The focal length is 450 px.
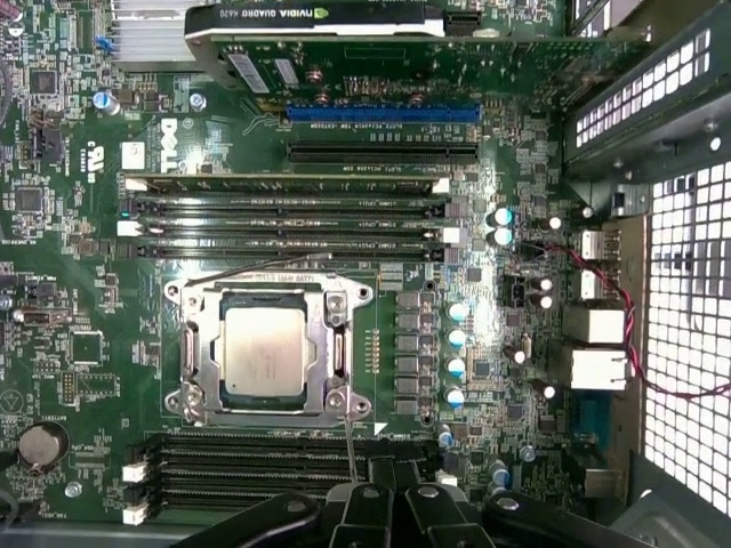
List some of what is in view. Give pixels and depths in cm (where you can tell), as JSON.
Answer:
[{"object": "green circuit board", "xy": [70, 228], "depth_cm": 22.4}, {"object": "cpu cover", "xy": [207, 343], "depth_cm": 21.6}, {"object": "thin wire lever", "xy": [350, 440]}]

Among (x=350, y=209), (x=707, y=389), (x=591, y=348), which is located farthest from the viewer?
(x=350, y=209)

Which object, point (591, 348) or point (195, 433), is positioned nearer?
point (591, 348)

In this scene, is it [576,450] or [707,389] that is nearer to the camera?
[707,389]

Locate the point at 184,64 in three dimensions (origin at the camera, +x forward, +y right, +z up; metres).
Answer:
(0.212, -0.086, 0.102)

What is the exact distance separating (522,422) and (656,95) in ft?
0.497

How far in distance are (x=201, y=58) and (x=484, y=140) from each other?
130 mm

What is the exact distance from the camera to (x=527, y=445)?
221 millimetres

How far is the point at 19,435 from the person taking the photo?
0.739 feet

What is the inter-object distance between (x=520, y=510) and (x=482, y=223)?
143mm

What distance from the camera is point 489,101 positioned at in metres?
0.195

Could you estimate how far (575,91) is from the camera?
0.182m

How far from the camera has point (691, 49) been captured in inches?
5.05

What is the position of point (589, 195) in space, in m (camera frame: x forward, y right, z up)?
(0.214, 0.107, 0.040)

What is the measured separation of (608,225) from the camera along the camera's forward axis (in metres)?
0.207

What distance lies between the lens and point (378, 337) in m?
0.221

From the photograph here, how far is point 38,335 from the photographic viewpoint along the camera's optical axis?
22.6 cm

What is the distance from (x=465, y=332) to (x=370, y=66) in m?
0.126
